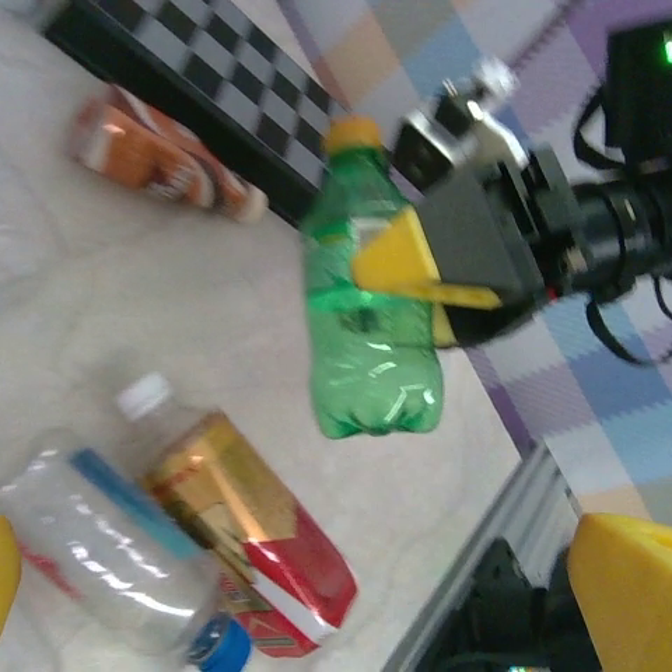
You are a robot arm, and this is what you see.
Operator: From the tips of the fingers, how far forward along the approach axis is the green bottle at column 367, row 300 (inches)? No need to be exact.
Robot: 7 inches.
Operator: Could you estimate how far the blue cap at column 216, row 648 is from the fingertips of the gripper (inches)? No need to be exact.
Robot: 9 inches.
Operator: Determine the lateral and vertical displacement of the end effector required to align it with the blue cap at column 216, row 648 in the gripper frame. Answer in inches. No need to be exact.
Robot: Move the gripper 2 inches to the left and 8 inches down.
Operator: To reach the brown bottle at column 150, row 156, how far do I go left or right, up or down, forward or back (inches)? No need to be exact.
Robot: Left: 4 inches; up: 1 inch; forward: 13 inches.
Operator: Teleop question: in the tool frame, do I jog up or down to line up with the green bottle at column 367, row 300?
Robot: Move the gripper down.
